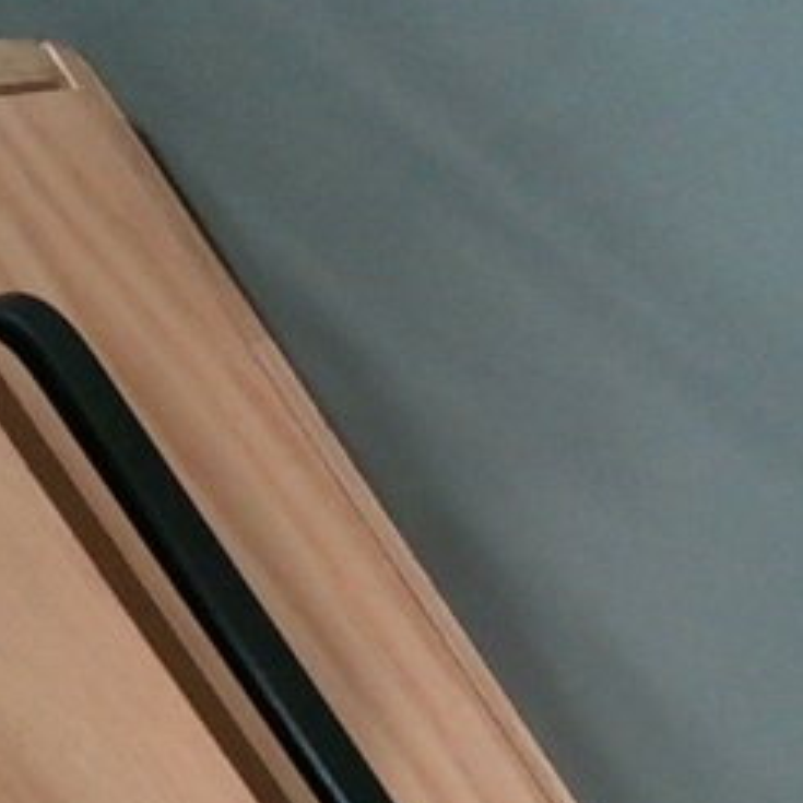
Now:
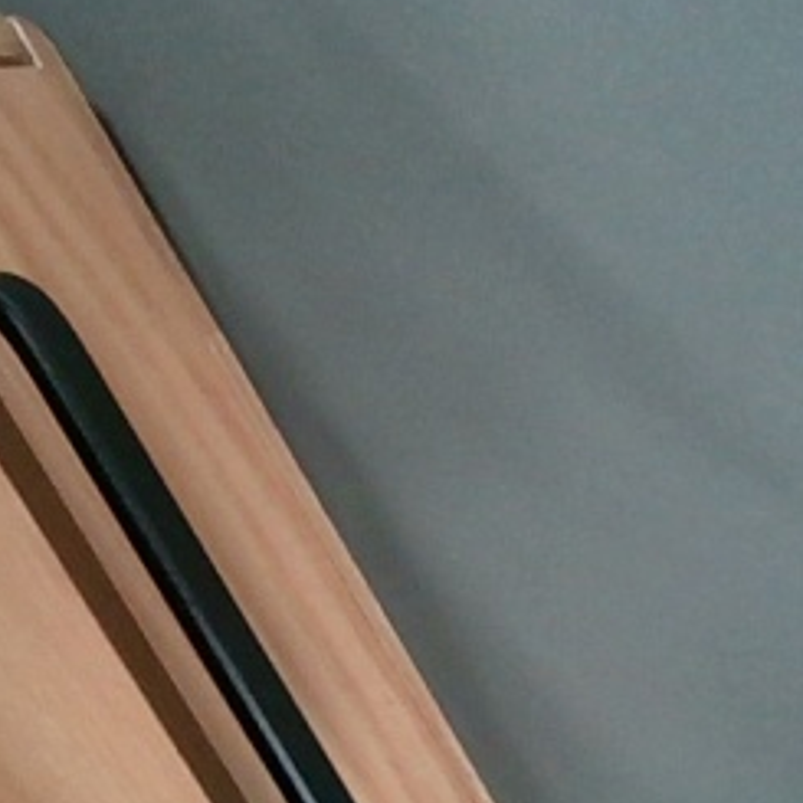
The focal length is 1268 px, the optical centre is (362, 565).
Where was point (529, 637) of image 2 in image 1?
[599, 631]
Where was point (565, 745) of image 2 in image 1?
[644, 741]
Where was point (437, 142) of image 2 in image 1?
[470, 131]
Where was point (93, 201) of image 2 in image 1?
[132, 218]
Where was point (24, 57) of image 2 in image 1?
[59, 80]
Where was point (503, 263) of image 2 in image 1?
[545, 249]
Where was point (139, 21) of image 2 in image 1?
[171, 36]
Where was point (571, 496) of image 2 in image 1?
[632, 484]
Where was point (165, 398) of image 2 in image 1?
[209, 408]
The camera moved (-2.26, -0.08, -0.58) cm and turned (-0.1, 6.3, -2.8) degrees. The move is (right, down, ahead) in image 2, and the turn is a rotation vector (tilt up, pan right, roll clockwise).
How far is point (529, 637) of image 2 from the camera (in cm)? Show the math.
Same point in image 1: (599, 631)
Lens distortion: small
Corrected for the turn = (599, 631) rotated by (0.1, -6.3, 2.8) degrees = (454, 636)
Parallax in x = 454 - 529 = -75 px
Pixels from centre = 454 - 362 = 92 px
Depth = (focal length · move right - pixels from centre · move ahead) / parallax = (1268 · (-2.26) - 92 · (-0.58)) / (-75) = (-2865.68 - (-53.36)) / (-75) = -2812.32 / (-75) = 37.5 cm
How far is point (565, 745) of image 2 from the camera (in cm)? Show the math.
Same point in image 1: (644, 741)
Lens distortion: small
Corrected for the turn = (644, 741) rotated by (0.1, -6.3, 2.8) degrees = (492, 746)
Parallax in x = 492 - 565 = -73 px
Pixels from centre = 492 - 362 = 130 px
Depth = (focal length · move right - pixels from centre · move ahead) / parallax = (1268 · (-2.26) - 130 · (-0.58)) / (-73) = (-2865.68 - (-75.4)) / (-73) = -2790.28 / (-73) = 38.2 cm
